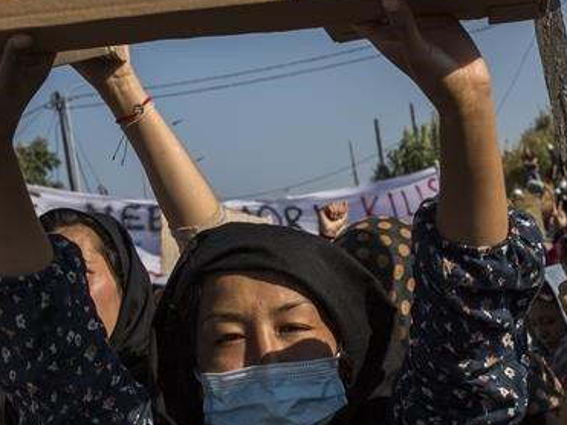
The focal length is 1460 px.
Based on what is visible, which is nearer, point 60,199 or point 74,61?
point 74,61

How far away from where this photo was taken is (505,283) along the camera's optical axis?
2.14m

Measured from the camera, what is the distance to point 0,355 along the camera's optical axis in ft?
7.09

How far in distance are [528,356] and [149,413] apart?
85cm

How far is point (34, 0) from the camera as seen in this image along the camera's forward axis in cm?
183

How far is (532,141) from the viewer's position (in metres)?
47.2

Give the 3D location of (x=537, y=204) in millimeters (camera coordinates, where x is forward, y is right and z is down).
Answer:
(31195, 5373, -186)

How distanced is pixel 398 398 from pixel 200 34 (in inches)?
29.8

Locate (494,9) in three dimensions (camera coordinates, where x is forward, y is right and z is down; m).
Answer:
(1.97, 0.28, -0.27)

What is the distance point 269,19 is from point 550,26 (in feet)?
3.46

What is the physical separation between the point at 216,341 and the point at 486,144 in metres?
0.62

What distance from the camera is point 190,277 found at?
8.19 feet

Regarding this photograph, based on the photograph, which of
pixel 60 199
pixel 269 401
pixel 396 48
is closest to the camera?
pixel 396 48

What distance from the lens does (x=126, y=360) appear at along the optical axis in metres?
3.11

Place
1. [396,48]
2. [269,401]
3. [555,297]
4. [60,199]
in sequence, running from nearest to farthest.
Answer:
[396,48]
[269,401]
[555,297]
[60,199]

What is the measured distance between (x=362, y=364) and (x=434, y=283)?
0.39 meters

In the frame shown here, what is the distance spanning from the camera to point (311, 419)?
2.41m

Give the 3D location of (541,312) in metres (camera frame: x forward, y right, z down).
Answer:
(4.33, 0.76, 0.29)

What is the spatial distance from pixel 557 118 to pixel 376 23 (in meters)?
0.95

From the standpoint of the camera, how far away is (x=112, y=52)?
297 centimetres

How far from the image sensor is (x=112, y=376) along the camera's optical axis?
2251mm

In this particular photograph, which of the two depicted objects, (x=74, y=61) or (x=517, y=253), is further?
(x=74, y=61)

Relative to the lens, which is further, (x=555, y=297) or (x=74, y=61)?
(x=555, y=297)
